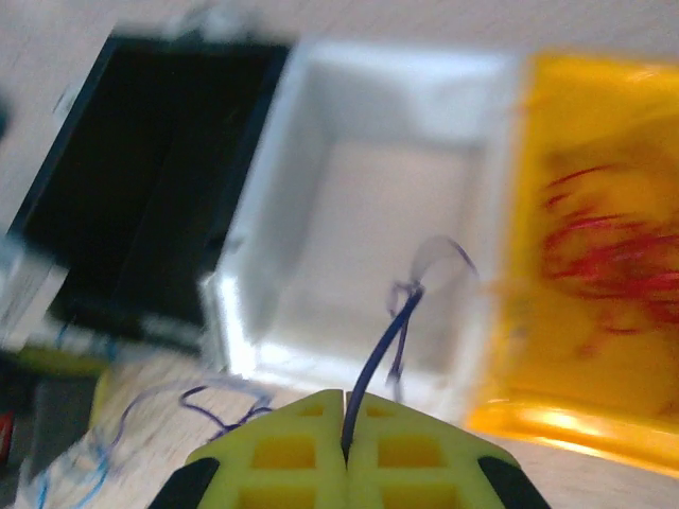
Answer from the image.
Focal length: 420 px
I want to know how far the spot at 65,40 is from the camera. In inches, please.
About 14.7 in.
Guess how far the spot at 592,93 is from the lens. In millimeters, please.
About 202 mm.
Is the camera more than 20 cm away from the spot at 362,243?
Yes.
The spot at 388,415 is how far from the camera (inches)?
About 3.1 in.
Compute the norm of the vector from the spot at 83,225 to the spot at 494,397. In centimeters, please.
About 24.3 cm.
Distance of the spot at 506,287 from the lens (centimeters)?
About 16.3 cm.
